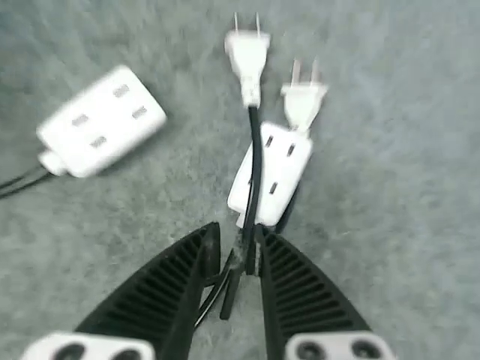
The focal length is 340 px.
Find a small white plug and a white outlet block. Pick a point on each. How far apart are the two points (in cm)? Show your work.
Small white plug: pixel (245, 45), depth ≈ 18.7 cm
White outlet block: pixel (287, 149), depth ≈ 18.0 cm
Offset across the image ≈ 6.2 cm
Depth offset = 18.7 − 18.0 = 0.7 cm
Distance = √(offset across the image² + depth offset²) = √(6.2² + 0.7²) = 6.2 cm
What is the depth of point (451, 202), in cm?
25.4
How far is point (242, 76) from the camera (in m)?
0.186
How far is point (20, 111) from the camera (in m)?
0.159
